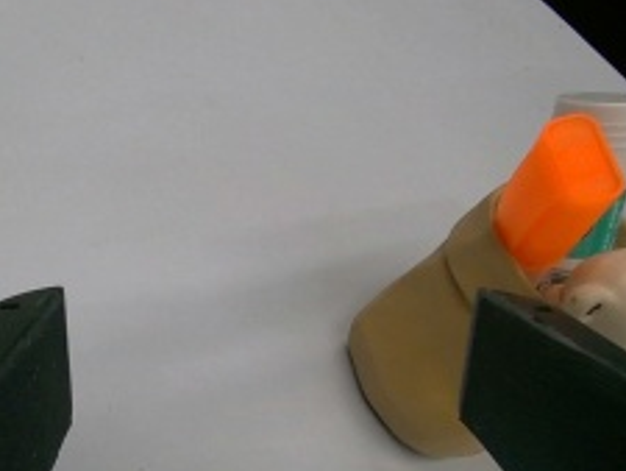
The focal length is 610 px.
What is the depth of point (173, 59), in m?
0.308
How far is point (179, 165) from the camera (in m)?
0.266
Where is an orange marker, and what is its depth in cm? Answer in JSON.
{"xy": [566, 185], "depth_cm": 14.2}
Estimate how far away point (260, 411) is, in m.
0.210
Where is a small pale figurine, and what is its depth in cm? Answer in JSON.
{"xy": [624, 291], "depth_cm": 14.6}
